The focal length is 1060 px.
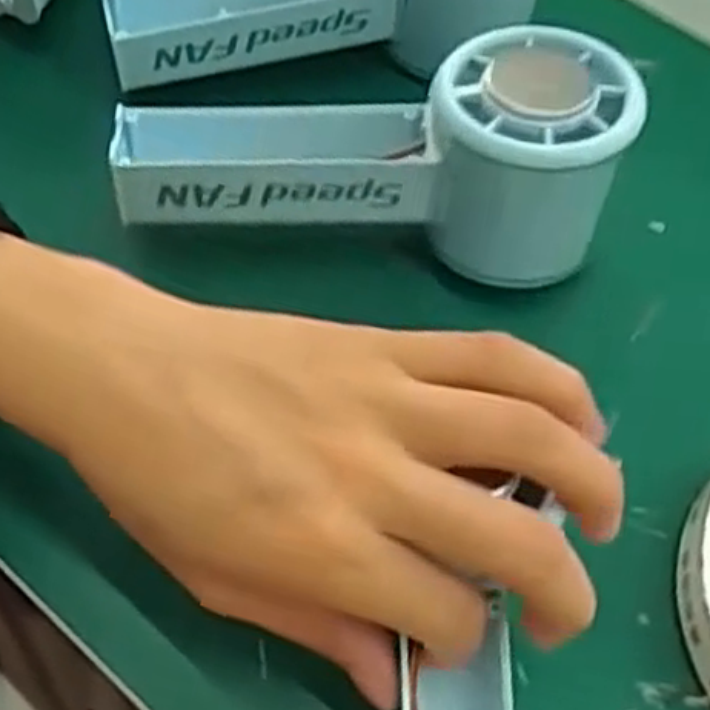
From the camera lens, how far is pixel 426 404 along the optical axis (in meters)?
0.240

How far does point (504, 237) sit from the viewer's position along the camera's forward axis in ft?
1.066

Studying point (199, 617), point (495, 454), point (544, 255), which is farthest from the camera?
point (544, 255)

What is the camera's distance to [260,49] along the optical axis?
0.359 m

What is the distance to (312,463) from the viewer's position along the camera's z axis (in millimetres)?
229

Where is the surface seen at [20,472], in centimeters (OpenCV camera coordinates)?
(-10.1, 3.6, 31.2)

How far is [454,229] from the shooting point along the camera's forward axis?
33.0cm

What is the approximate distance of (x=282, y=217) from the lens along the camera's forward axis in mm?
329

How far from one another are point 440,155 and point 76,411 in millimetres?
132

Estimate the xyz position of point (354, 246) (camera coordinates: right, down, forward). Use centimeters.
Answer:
(-0.1, -3.6, 35.7)

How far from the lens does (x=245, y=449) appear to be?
23.3 cm

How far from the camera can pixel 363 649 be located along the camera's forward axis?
10.12 inches

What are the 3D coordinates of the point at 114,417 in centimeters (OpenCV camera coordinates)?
(-5.7, 1.5, 24.5)

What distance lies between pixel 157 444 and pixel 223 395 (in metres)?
0.019

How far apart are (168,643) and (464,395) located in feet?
0.380

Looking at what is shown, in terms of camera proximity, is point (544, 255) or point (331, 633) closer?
point (331, 633)

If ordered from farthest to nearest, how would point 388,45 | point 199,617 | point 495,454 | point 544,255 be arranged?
point 388,45 → point 544,255 → point 199,617 → point 495,454

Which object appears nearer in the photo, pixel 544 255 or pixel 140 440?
pixel 140 440

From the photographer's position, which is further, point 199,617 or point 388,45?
point 388,45

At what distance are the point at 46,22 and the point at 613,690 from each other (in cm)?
29.1

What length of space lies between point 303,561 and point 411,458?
32 mm

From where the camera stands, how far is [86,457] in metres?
0.251

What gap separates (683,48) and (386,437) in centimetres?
23.3
